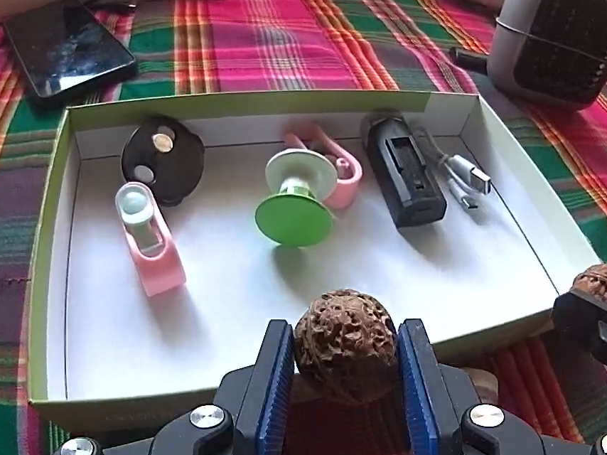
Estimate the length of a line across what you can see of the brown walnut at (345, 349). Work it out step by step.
True size: about 3.0 cm
Edge pixels: (341, 290), (349, 404)
Size in the image = sqrt((349 - 341)^2 + (404 - 290)^2) = 114 px
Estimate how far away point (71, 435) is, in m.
0.124
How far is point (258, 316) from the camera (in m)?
0.173
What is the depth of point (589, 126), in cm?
35.7
